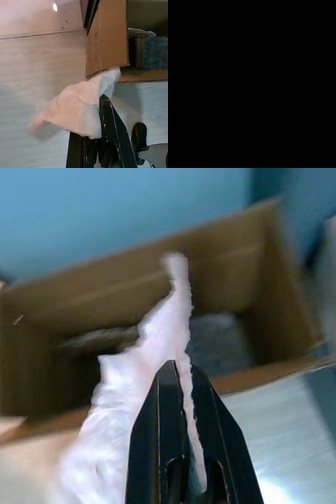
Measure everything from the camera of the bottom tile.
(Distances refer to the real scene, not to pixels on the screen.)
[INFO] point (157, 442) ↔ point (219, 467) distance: 0.6 inches
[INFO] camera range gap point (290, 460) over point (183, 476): 21.1 inches
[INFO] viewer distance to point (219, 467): 2.6 inches
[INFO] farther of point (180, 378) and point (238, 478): Point (180, 378)
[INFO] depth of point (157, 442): 2.7 inches
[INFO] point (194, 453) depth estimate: 2.7 inches
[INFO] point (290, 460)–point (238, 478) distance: 24.9 inches
